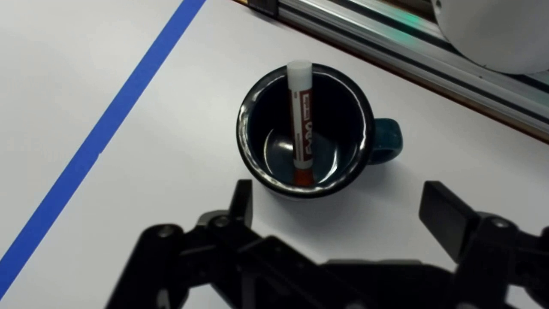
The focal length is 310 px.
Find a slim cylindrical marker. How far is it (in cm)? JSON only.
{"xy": [300, 68], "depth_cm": 22.7}
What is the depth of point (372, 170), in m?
0.317
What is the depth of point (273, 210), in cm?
31.2
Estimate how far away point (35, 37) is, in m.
0.365
